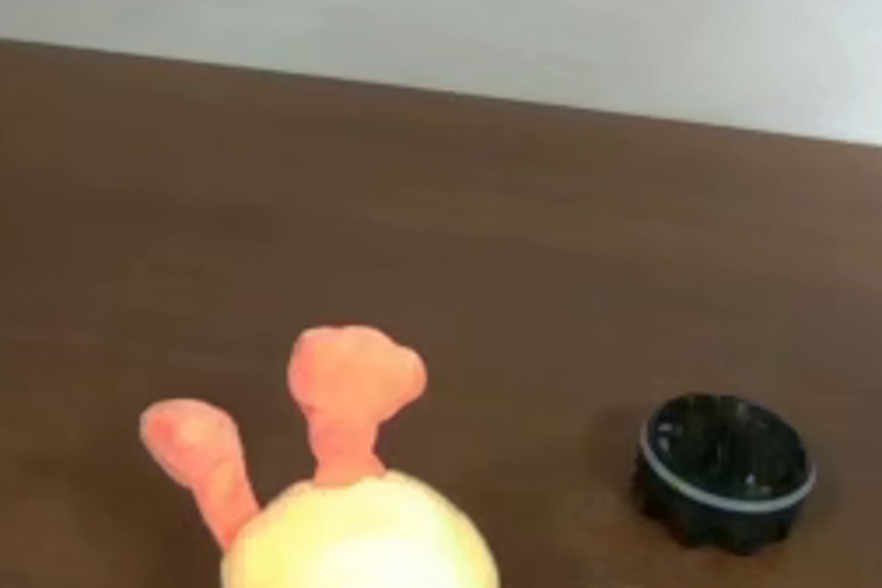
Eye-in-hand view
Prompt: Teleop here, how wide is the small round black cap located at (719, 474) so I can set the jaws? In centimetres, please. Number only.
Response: 5.2

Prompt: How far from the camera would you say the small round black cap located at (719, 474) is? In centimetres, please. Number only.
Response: 35.3

